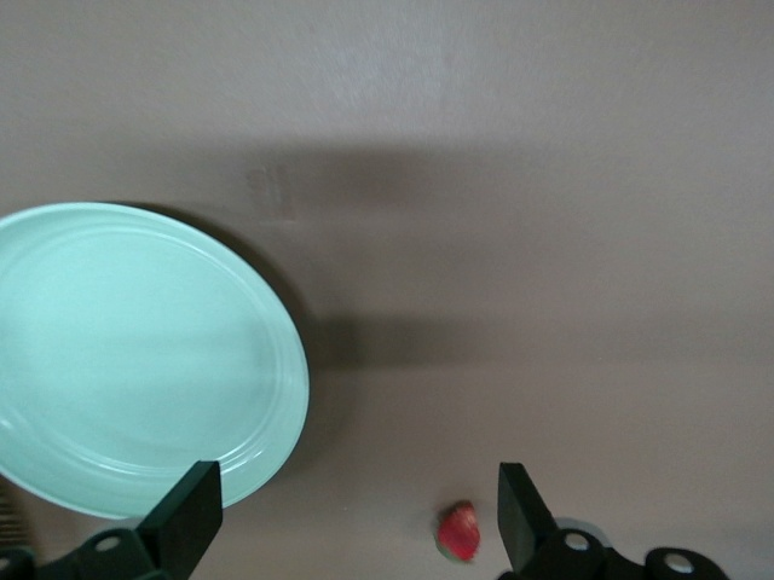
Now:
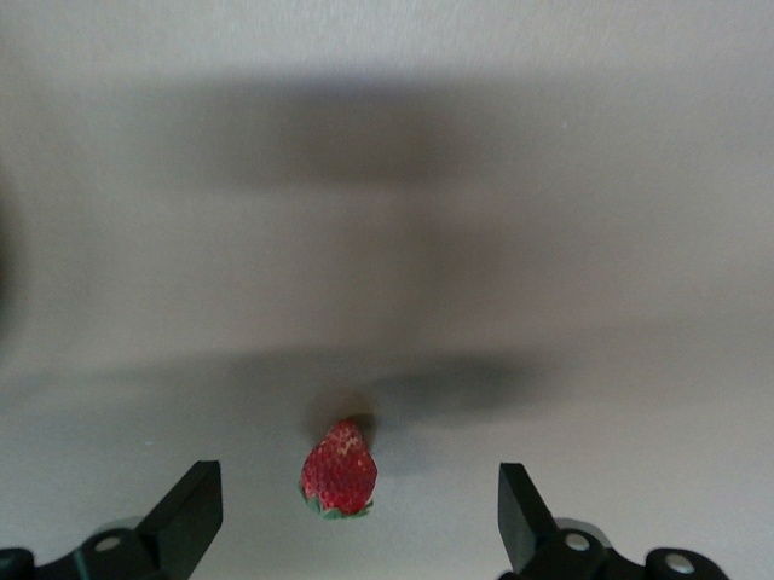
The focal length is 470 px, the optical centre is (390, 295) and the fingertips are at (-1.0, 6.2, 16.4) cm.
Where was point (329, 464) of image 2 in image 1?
[457, 532]
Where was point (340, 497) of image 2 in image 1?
[464, 552]
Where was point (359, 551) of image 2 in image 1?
out of view
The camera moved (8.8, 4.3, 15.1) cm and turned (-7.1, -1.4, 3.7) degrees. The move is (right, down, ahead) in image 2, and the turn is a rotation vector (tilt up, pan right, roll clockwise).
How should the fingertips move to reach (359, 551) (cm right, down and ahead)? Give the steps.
Match in image 1: out of view, so can't triangulate
Depth ≈ 23.0 cm
Right of the camera ≈ -1.5 cm
Down from the camera ≈ 12.7 cm
From the fingertips = (right, down, depth) - fingertips = (-1.5, 12.7, 23.0) - (-1.0, 6.2, 16.4) = (-0.5, 6.5, 6.6) cm
Would the fingertips close on that exact spot? no
